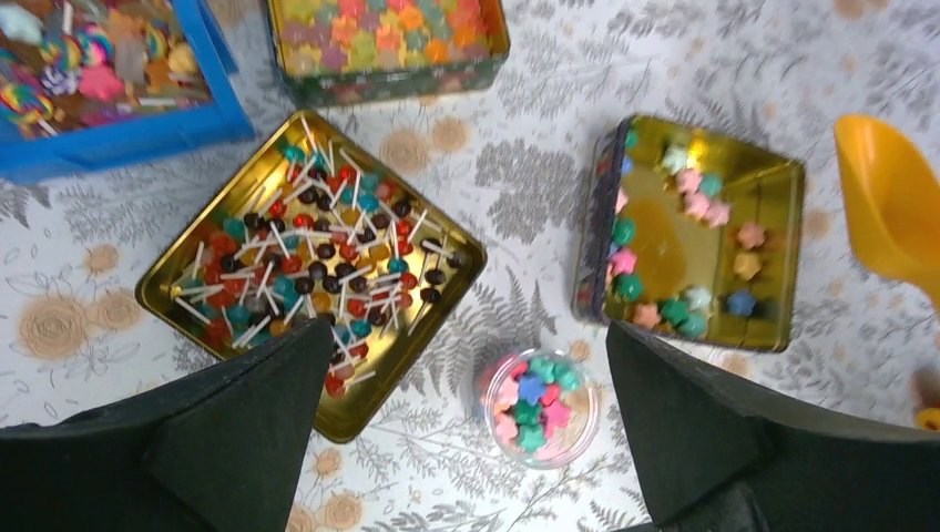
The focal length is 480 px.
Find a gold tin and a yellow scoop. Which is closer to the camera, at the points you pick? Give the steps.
Gold tin: at (686, 252), depth ≈ 42.9 cm
Yellow scoop: at (889, 182), depth ≈ 31.3 cm
Depths: 31.3 < 42.9
Closer: yellow scoop
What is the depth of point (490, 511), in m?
0.382
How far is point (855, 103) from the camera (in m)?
0.487
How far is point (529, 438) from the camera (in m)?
0.355
